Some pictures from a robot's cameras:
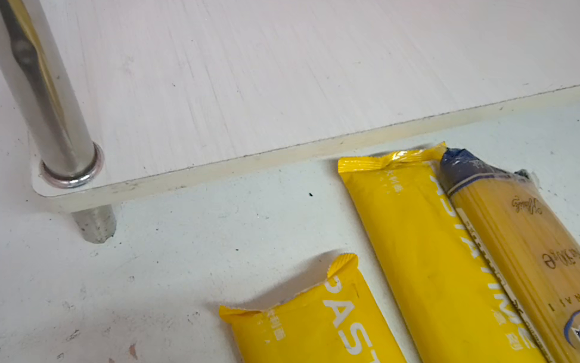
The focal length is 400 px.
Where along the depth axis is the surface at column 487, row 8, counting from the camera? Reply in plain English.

34.8 cm or so.

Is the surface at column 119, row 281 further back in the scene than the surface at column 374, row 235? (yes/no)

no

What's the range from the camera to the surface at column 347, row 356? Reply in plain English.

I'd estimate 21.0 cm.

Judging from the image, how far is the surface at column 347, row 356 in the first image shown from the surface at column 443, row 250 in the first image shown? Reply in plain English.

Around 9.1 cm, point to point.

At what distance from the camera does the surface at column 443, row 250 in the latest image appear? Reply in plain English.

Roughly 25.7 cm from the viewpoint.

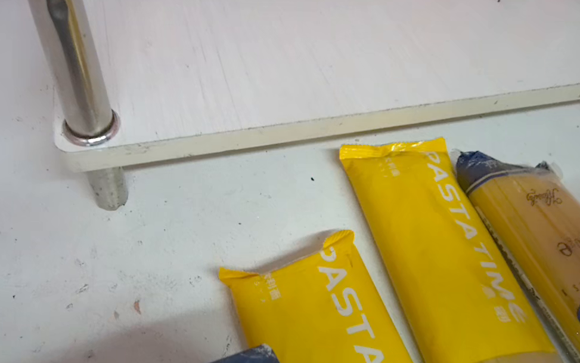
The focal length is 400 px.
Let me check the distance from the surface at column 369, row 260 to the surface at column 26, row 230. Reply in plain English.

~22.8 cm

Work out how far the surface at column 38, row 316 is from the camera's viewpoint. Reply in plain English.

Somewhere near 21.4 cm.

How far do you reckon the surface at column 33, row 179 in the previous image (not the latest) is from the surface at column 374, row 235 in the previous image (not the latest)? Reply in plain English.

Approximately 20.5 cm.

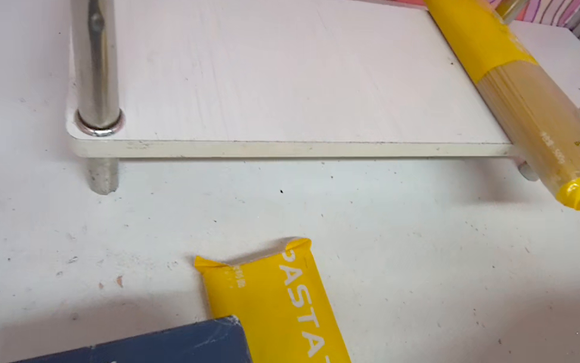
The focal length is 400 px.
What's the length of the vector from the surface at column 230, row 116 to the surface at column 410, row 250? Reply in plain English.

It's about 19.3 cm.

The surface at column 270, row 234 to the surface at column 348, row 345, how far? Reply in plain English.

They're about 9.7 cm apart.

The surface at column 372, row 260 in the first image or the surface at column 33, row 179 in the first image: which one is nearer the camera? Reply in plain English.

Pretty sure it's the surface at column 33, row 179 in the first image.

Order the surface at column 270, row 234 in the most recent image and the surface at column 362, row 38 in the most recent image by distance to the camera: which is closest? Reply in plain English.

The surface at column 270, row 234 in the most recent image is closer to the camera.

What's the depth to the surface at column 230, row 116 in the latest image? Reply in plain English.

Maybe 29.3 cm.

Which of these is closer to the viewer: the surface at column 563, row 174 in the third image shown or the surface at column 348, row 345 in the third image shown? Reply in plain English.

Pretty sure it's the surface at column 348, row 345 in the third image shown.

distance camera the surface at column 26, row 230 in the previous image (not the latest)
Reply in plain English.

Its depth is about 24.2 cm.

